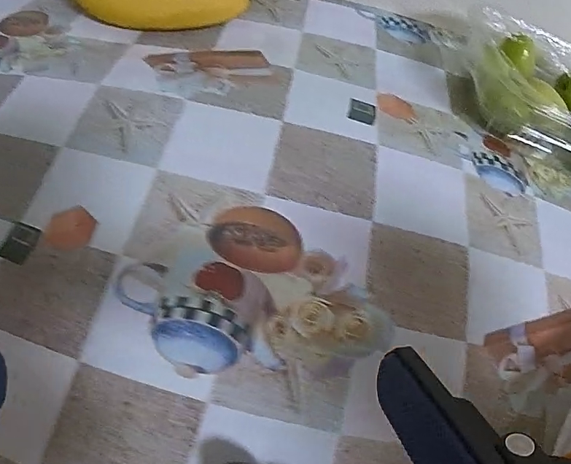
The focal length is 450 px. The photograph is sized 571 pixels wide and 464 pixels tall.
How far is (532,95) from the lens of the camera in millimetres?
297

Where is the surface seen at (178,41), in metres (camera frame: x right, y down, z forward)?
(-0.082, -0.156, 0.334)

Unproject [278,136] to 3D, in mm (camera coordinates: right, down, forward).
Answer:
(-3, -62, 290)

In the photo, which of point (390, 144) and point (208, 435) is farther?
point (390, 144)

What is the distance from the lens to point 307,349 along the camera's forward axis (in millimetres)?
222

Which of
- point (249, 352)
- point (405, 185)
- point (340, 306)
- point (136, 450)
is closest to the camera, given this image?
point (136, 450)

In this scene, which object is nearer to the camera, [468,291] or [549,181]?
[468,291]

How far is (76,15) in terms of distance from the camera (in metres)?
0.34

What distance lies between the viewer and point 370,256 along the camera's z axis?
0.26 meters

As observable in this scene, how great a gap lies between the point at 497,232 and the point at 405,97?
5.04 inches

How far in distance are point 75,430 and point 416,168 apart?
258mm

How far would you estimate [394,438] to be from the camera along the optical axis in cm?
20.6

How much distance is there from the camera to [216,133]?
0.28 meters

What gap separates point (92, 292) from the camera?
0.22 m

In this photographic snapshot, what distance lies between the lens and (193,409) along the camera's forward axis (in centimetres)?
19.8

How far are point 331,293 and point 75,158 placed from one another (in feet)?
0.57

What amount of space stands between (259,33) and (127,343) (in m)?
0.27

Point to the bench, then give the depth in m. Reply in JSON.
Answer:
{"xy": [224, 155], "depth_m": 0.275}
